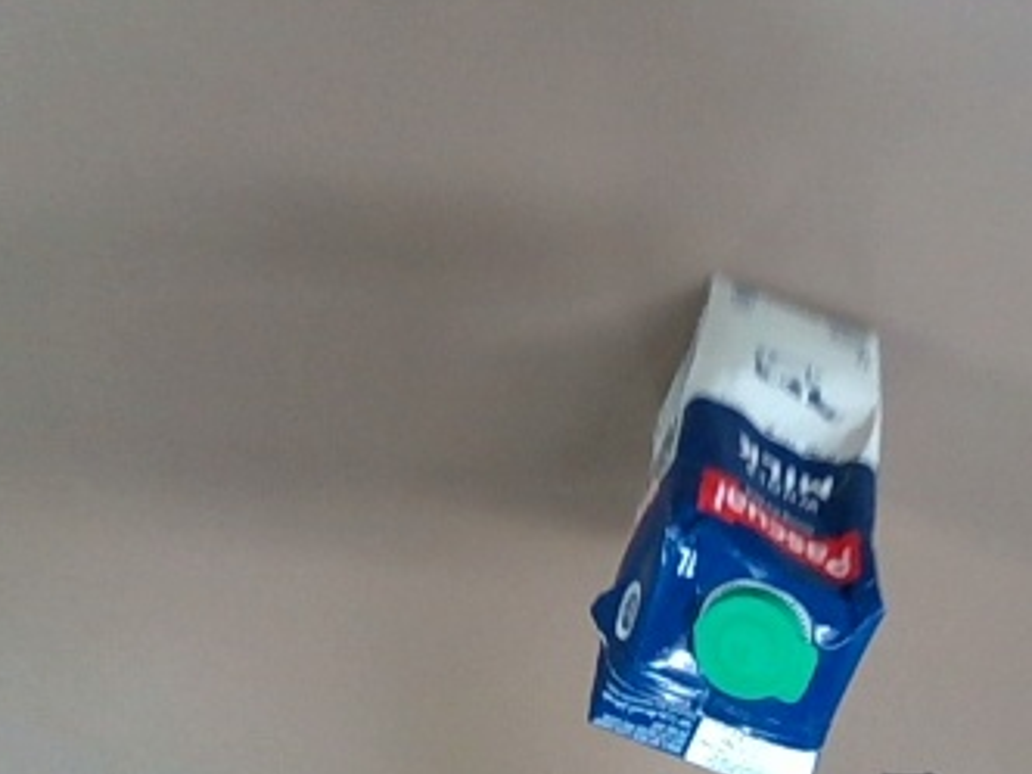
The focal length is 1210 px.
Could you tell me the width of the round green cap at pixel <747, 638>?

Around 3.4 centimetres across.

